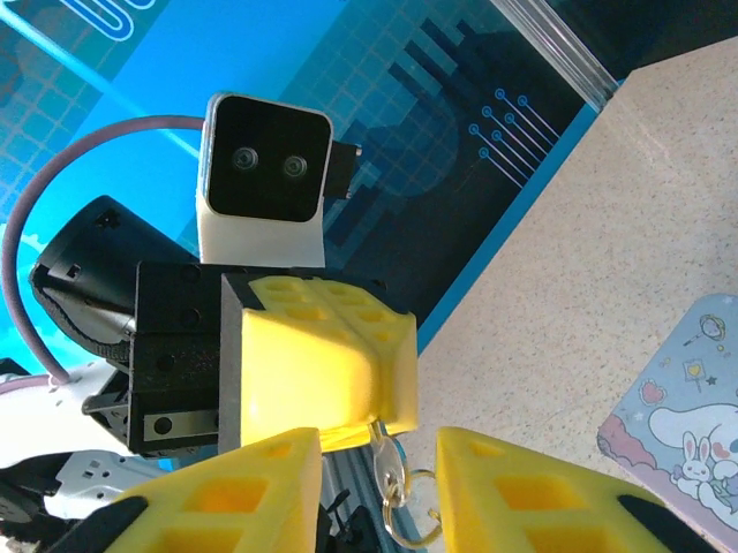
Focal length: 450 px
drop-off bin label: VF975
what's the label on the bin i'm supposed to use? the bin label is VF975.
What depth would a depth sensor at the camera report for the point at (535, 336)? Roughly 52.6 centimetres.
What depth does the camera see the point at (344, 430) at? Roughly 10.1 centimetres.
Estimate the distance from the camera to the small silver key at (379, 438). Roughly 10.0 centimetres.
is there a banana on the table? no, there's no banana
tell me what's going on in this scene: another robot gripper with yellow fingers is holding something metal with a ring, above a pale speckled table. a pale item with a white cartoon character and a bunny is at the right edge. behind the table is a blue and black printed panel.
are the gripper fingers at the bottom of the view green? no, they're yellow
